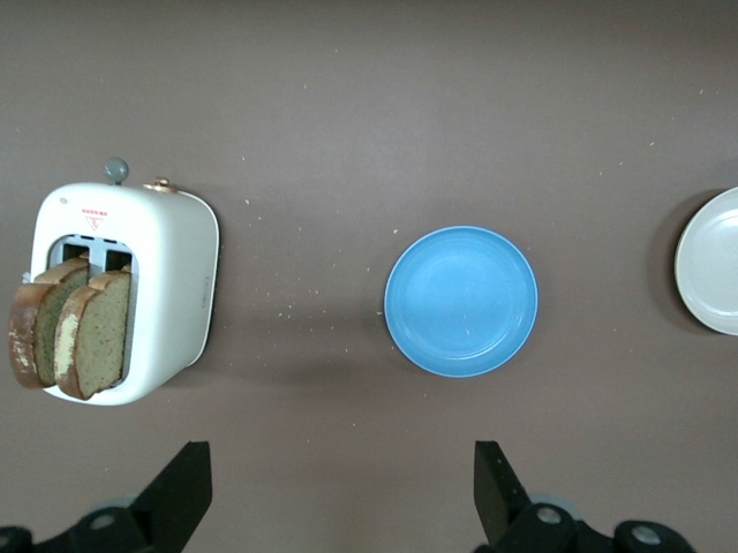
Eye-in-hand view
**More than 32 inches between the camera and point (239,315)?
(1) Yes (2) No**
(2) No

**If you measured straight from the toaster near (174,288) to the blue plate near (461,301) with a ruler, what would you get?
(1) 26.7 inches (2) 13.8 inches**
(2) 13.8 inches

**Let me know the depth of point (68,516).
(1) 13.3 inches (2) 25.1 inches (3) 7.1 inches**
(2) 25.1 inches

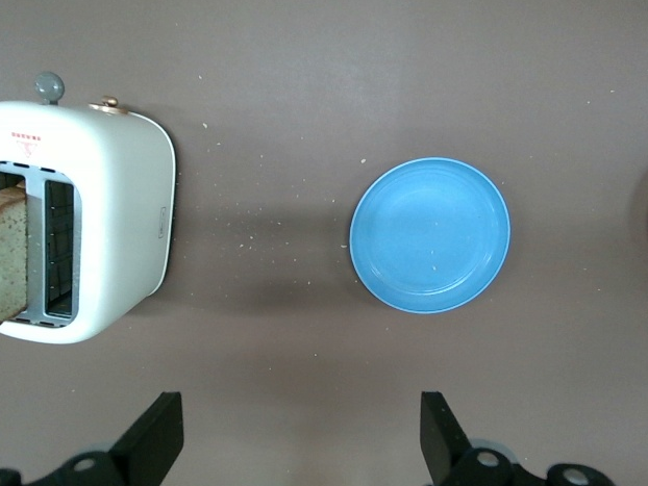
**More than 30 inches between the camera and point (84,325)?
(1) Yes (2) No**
(2) No

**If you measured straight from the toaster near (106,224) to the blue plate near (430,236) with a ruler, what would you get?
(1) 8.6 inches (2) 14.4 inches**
(2) 14.4 inches

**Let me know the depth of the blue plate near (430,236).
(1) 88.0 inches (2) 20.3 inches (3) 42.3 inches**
(2) 20.3 inches

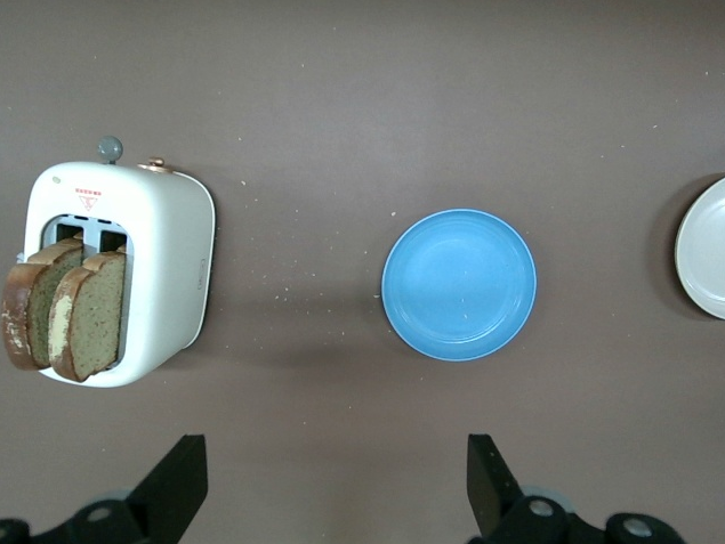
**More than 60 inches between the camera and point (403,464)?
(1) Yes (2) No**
(2) No

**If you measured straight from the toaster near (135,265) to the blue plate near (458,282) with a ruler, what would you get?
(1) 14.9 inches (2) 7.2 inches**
(1) 14.9 inches

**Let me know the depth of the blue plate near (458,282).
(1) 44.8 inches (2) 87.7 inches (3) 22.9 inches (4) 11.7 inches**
(3) 22.9 inches

